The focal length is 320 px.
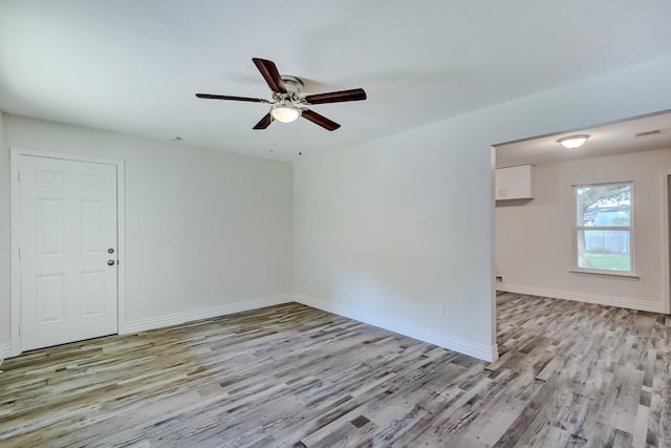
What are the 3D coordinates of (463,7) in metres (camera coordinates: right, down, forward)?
(0.66, -1.11, 1.62)

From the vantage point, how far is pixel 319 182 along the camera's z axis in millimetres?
4922

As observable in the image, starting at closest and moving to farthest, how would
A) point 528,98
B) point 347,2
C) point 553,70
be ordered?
point 347,2
point 553,70
point 528,98

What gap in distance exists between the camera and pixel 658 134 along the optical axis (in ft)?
12.4

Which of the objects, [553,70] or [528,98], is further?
[528,98]

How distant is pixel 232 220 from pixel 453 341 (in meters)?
3.33

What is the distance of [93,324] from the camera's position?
141 inches

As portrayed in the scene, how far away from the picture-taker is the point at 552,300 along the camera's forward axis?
212 inches

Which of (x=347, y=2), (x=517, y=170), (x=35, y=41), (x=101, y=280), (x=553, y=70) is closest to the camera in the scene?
(x=347, y=2)

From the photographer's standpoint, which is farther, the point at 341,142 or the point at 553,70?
the point at 341,142

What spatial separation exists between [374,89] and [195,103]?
1.59m

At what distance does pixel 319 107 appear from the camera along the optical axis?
2934mm

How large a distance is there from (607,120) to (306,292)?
13.7 feet

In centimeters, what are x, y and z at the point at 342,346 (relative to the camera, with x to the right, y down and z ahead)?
(7, 130, 334)

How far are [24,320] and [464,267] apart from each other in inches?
177

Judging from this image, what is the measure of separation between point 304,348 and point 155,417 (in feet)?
4.82

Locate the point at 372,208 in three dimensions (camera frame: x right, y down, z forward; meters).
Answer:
(0.48, -0.20, 4.10)

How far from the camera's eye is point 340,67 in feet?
7.23

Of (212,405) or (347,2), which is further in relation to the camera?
(212,405)

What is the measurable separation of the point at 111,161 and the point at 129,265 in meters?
1.26

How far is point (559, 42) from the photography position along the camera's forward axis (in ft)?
6.28

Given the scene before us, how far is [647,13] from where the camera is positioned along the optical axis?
5.42ft

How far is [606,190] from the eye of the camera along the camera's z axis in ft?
16.9
